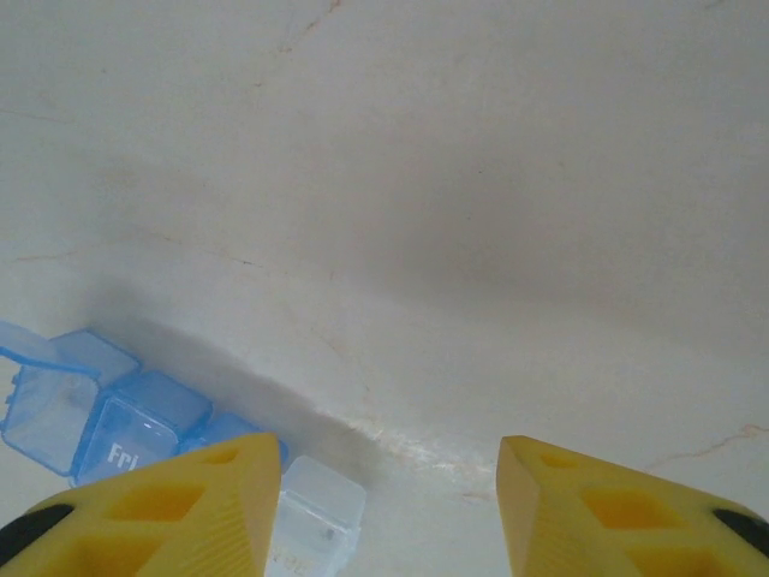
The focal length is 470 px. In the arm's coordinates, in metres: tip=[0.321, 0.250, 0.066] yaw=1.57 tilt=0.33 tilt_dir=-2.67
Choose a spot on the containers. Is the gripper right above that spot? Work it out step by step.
Containers: pixel (121, 415)
Where the gripper would land: (414, 371)
Error right in the picture ≈ -0.084 m
Error up in the picture ≈ -0.012 m
Picture right, in the arm's axes = (cos(yaw), sin(yaw)) = (cos(1.57), sin(1.57)) = (0.001, 1.000)
Picture up, in the arm's axes = (-sin(yaw), cos(yaw)) = (-1.000, 0.001)
Move = error right × picture right + error up × picture up = -0.084 × (0.001, 1.000) + (-0.012) × (-1.000, 0.001) = (0.012, -0.084) m
Target = tip + move = (0.321, 0.250) + (0.012, -0.084) = (0.333, 0.166) m
Length of the move = √(0.012² + (-0.084)²) = 0.085 m
Lined up (within 0.02 m)? 0.085 ≥ 0.02, so no
